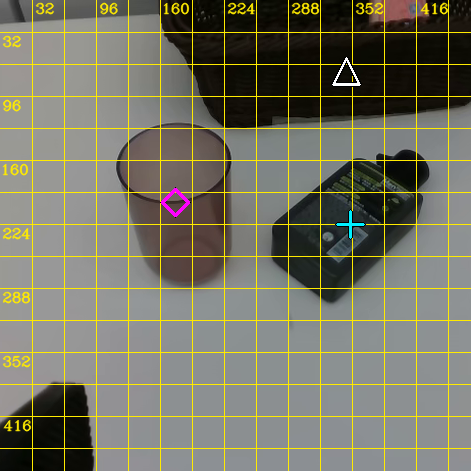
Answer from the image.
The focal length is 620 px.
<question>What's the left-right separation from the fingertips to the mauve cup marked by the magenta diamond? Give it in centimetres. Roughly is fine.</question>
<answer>left: 6 cm</answer>
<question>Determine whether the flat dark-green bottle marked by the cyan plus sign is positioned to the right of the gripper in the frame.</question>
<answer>yep</answer>
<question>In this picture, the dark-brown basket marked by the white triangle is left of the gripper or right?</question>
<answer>right</answer>
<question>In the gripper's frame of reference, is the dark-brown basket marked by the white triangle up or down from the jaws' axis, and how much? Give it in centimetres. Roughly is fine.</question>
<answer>up: 1 cm</answer>
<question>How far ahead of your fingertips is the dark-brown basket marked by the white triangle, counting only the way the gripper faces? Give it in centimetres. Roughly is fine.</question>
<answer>approximately 41 cm</answer>
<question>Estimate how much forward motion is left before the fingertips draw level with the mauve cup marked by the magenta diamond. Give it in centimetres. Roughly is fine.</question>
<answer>approximately 24 cm</answer>
